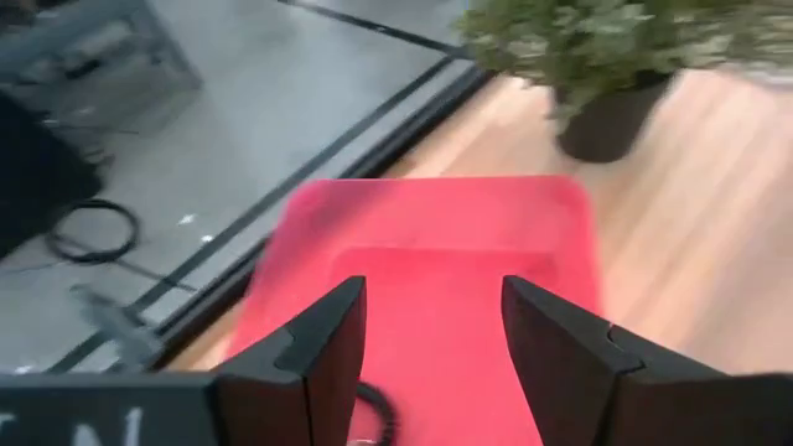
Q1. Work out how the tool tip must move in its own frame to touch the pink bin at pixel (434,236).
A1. right: 1.5 centimetres / down: 5.5 centimetres / forward: 18.6 centimetres

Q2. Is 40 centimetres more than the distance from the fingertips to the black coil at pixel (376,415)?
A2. yes

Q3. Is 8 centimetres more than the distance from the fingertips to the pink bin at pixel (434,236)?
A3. no

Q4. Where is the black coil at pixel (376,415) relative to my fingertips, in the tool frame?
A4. left: 2.5 centimetres / down: 13.3 centimetres / forward: 9.0 centimetres

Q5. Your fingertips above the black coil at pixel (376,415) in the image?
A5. yes

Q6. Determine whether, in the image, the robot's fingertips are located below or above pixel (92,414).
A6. above

